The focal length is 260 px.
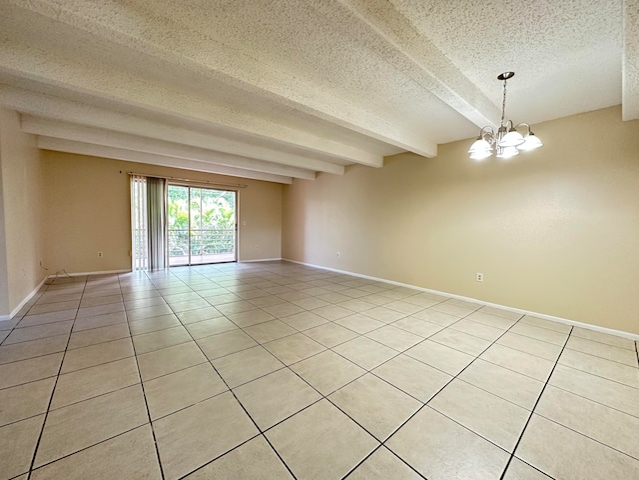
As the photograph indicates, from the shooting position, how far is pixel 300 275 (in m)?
5.79

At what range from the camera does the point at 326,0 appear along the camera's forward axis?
1.45 meters

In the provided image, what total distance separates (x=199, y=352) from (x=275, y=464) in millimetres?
1336

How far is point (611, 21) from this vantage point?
1637mm

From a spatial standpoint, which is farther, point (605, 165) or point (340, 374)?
point (605, 165)

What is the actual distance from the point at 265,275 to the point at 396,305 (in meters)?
3.07

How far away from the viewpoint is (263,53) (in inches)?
81.7

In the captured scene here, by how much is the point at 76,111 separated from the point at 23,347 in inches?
97.8

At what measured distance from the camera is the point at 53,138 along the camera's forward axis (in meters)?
4.23

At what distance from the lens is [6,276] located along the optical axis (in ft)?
9.31

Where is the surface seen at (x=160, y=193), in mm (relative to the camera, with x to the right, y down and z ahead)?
(-3687, -1075, 5965)

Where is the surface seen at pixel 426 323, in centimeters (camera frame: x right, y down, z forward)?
(128, 99, 307)

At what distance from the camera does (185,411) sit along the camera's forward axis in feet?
5.14

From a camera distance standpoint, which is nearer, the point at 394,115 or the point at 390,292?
the point at 394,115

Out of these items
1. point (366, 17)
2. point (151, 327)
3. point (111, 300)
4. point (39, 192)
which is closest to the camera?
point (366, 17)

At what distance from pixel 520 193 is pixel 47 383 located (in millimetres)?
5104

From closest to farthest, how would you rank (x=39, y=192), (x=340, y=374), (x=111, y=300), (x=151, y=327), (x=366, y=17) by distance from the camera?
(x=366, y=17), (x=340, y=374), (x=151, y=327), (x=111, y=300), (x=39, y=192)

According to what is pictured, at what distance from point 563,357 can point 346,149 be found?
377cm

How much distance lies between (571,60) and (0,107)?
5403 millimetres

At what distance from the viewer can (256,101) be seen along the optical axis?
9.29ft

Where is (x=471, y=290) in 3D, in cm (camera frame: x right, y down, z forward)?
(234, 77, 396)

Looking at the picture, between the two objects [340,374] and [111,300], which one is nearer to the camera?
[340,374]

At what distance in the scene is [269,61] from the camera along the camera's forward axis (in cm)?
217
